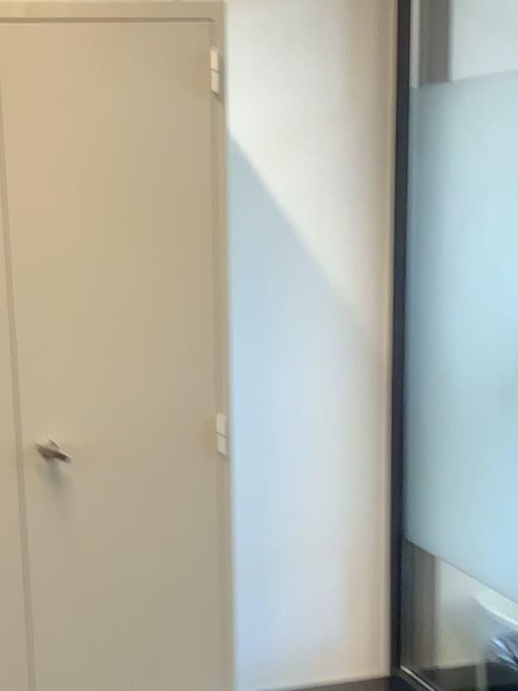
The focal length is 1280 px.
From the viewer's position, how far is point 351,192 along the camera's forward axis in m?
3.53

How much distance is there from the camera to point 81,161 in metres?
2.74

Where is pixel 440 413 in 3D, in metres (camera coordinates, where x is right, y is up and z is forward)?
(0.51, -0.19, 3.64)

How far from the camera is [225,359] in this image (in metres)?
3.41

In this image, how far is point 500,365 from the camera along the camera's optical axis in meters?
3.50

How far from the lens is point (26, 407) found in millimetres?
2771

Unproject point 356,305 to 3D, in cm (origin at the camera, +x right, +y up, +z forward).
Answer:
(27, 11, 358)

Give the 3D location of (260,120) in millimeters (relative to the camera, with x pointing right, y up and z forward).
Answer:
(2, 588, 3430)

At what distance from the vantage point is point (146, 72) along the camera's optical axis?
2777 millimetres

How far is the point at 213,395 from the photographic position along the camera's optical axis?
2905mm

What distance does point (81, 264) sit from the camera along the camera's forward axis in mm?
2771

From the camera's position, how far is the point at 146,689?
2948 millimetres
